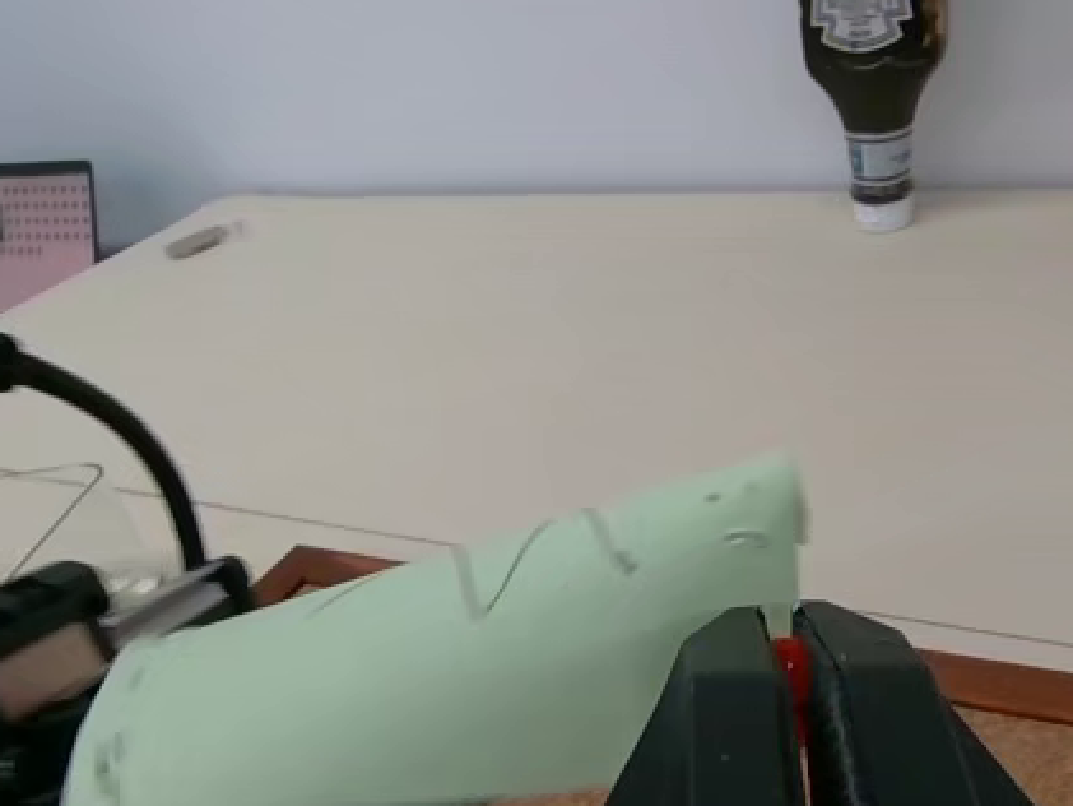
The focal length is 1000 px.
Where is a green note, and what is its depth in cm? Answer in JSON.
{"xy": [462, 677], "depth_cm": 12.1}
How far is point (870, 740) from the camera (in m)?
0.073
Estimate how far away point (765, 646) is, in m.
0.087
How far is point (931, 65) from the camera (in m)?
0.538
